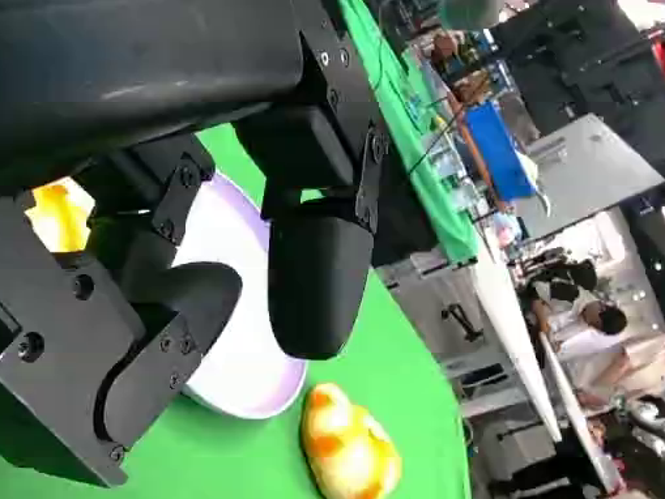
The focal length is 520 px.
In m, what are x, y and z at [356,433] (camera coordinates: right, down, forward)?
(0.019, 0.151, 0.429)

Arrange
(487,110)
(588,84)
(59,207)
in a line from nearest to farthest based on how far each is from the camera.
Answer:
(59,207)
(487,110)
(588,84)

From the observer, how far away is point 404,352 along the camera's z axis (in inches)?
29.63

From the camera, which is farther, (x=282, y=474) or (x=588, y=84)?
(x=588, y=84)

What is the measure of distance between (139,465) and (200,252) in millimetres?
174

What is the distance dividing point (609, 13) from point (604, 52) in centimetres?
20.8

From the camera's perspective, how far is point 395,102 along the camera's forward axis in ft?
4.131

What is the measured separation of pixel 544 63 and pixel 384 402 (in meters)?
2.787

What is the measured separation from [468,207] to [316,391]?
1071 millimetres

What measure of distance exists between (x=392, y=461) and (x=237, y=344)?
0.573 feet

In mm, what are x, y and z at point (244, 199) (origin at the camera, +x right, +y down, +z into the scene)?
(-80, -46, 469)

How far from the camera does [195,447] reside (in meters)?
0.316

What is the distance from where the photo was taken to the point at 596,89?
2.743 metres

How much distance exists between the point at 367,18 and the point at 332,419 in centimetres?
122.1

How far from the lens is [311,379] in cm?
47.9

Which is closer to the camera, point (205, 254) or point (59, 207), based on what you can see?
point (59, 207)

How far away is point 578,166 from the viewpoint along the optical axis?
1.805 m

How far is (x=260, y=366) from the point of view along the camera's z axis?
0.402m

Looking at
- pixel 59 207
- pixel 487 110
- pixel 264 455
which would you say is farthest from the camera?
pixel 487 110

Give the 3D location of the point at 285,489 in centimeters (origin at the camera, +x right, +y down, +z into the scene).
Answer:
(-3.4, 17.4, 37.6)

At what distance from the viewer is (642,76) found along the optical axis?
264.4 cm

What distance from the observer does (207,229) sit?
16.80 inches

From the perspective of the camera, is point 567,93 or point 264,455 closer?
point 264,455
